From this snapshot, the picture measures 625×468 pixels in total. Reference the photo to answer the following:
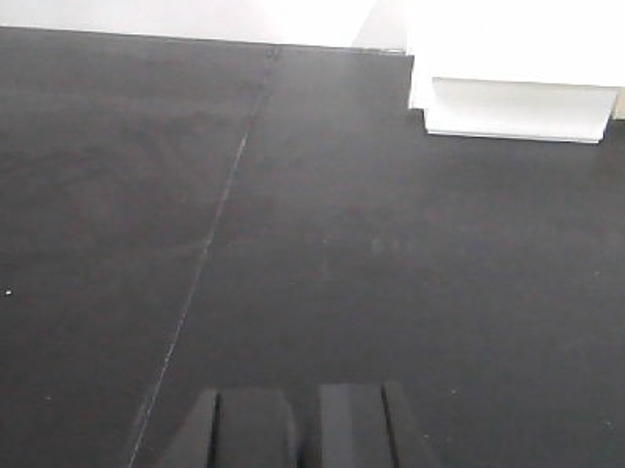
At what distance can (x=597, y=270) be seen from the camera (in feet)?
1.45

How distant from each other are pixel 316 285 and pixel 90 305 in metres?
0.12

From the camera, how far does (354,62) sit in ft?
2.41

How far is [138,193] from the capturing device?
499 mm

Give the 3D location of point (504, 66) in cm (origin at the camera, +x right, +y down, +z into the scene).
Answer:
(13.4, -11.7, 54.9)

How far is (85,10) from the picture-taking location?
782 mm

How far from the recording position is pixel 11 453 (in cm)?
31.0

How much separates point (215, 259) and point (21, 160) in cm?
18.8

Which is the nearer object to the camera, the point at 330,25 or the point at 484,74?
the point at 484,74

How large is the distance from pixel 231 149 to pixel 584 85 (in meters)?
0.25

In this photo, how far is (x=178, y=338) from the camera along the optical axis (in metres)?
0.38

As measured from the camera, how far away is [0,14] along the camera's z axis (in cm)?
79.0

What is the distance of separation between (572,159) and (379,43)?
27.6cm

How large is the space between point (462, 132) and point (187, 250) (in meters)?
0.26

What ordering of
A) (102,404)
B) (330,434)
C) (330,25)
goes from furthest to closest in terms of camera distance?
(330,25), (102,404), (330,434)

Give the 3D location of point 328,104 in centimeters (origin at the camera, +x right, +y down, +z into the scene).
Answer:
(1.4, -10.7, 64.2)

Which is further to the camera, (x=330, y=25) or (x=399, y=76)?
(x=330, y=25)

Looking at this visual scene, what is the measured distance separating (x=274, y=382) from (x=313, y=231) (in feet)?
0.44

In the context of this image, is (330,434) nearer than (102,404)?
Yes

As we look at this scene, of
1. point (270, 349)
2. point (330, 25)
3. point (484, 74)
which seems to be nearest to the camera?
point (270, 349)

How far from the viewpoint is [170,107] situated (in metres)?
0.63

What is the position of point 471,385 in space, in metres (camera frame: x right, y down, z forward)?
(0.073, 0.069, 0.355)

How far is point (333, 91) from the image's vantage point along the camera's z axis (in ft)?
2.18
